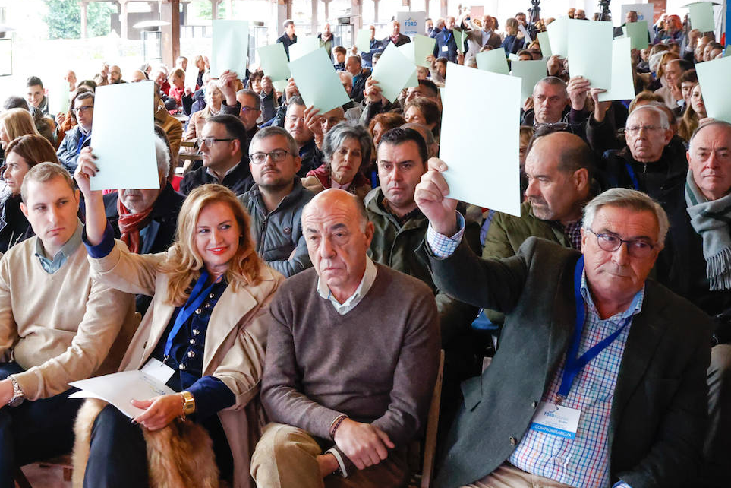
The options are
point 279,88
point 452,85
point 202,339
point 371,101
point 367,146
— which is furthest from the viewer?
point 279,88

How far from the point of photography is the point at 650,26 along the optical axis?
16.9 meters

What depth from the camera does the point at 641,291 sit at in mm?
2331

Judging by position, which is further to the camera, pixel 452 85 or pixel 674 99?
pixel 674 99

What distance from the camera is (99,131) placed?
2.68 metres

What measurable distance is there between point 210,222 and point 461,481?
3.36 feet

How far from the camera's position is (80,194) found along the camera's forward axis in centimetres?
391

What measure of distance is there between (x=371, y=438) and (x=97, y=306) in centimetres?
101

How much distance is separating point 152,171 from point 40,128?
4.30 metres

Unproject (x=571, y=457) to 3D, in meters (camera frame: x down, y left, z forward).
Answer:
(0.53, -0.51, 2.30)

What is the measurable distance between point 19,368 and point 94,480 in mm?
680

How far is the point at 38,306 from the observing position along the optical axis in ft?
9.42

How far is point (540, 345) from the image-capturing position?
7.69ft

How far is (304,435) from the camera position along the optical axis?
93.2 inches

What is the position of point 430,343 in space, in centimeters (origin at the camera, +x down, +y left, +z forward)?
(27, -17, 245)

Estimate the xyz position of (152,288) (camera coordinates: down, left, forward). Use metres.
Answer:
(0.14, 0.67, 2.82)

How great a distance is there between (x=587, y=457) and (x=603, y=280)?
0.44m

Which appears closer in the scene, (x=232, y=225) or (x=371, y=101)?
(x=232, y=225)

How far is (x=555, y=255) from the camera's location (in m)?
2.43

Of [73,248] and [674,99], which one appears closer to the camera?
[73,248]

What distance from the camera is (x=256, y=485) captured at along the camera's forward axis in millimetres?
2433

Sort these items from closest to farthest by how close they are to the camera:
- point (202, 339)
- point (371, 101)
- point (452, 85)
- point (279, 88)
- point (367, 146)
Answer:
point (452, 85), point (202, 339), point (367, 146), point (371, 101), point (279, 88)

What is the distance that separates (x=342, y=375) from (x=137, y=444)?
58 cm
